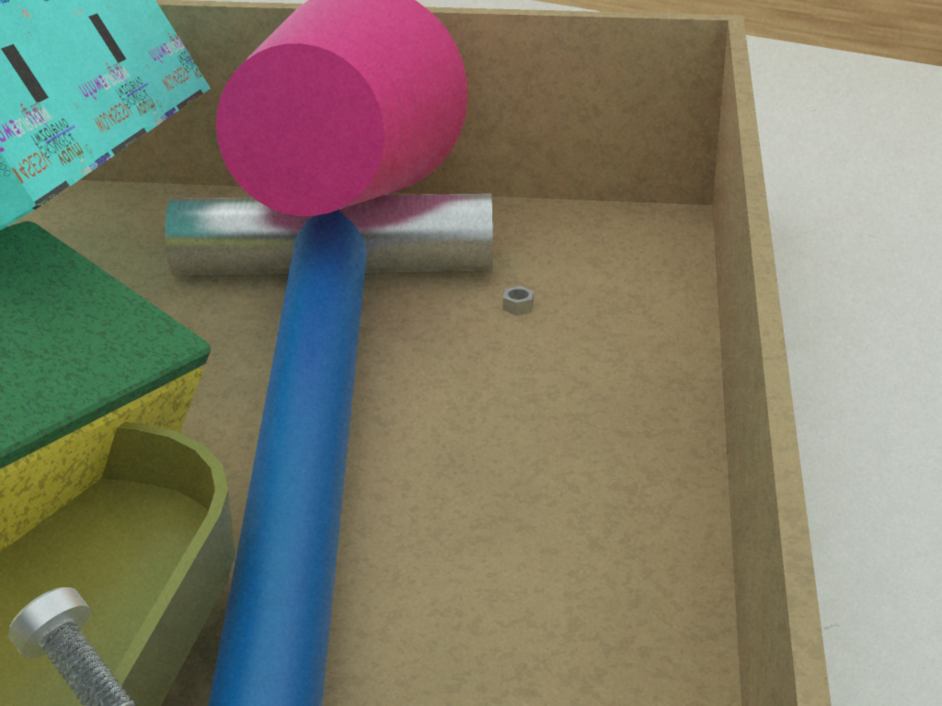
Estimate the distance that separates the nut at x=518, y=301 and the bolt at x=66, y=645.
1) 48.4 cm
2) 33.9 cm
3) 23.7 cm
3)

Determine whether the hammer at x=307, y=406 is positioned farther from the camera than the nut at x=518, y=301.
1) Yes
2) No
2)

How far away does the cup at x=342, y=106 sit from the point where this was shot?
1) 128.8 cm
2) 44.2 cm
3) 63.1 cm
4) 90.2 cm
2)

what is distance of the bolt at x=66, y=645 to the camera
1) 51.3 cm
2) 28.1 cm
2)

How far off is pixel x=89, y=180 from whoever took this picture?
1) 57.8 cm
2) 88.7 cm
1)

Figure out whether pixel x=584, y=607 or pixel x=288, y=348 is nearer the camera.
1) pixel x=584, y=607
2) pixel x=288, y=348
1)

